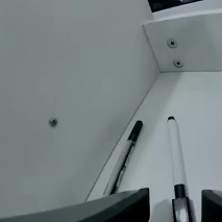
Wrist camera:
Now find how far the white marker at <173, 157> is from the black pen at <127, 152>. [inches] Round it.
It's about 2 in.

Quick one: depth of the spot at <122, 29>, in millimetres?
The depth is 175 mm.

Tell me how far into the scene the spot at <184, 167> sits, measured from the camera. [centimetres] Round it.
I'd estimate 12 cm.

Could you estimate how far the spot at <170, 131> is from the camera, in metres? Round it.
Approximately 0.15 m.

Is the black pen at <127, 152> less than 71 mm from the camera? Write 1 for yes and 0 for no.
0

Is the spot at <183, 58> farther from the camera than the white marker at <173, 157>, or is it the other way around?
The spot at <183, 58>, by depth.

